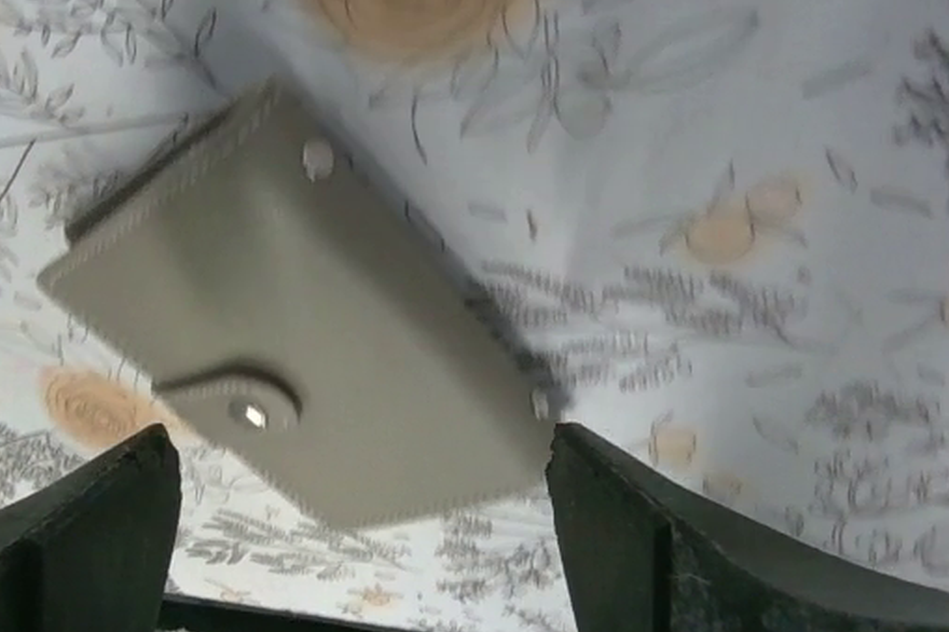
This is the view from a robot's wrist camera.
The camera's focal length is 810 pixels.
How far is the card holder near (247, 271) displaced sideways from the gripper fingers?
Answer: Left 2.3 cm.
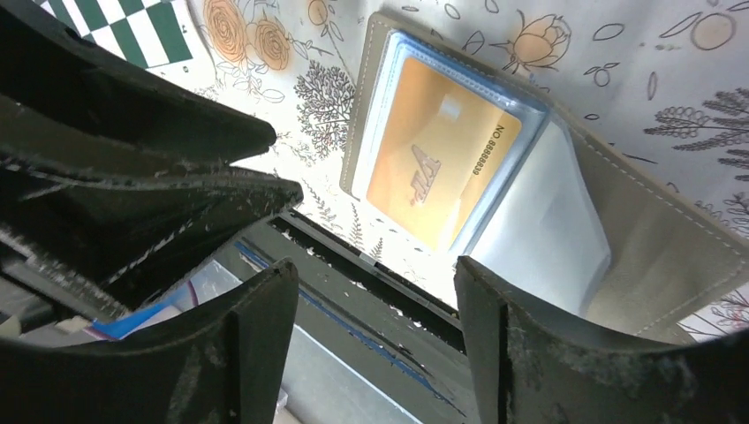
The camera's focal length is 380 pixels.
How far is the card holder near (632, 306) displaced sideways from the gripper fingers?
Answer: Right 9.9 cm.
